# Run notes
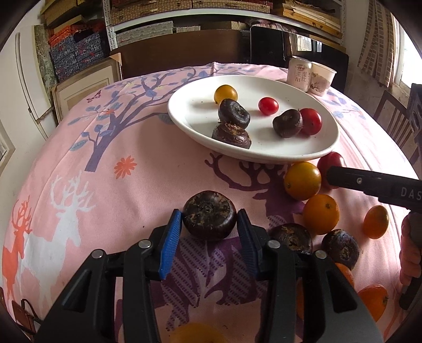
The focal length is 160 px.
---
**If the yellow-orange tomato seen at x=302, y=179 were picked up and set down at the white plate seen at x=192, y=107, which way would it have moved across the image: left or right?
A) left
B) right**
A

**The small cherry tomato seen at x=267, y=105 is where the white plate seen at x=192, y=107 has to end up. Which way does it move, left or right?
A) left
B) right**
B

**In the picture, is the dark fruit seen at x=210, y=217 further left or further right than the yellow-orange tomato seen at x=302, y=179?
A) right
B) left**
B

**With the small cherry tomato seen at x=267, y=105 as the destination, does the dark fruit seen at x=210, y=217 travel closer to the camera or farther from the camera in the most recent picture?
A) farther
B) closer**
A

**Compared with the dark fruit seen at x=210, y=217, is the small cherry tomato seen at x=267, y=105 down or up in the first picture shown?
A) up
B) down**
A

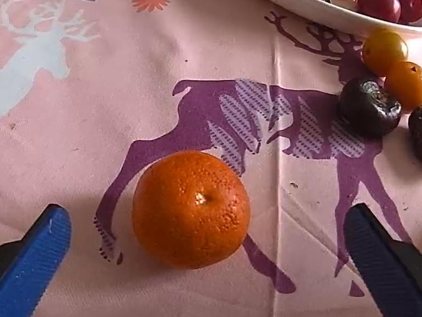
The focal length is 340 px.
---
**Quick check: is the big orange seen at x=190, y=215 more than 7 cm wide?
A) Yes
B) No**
B

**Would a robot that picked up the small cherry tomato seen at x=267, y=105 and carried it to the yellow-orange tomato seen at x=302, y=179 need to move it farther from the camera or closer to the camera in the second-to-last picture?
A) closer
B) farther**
A

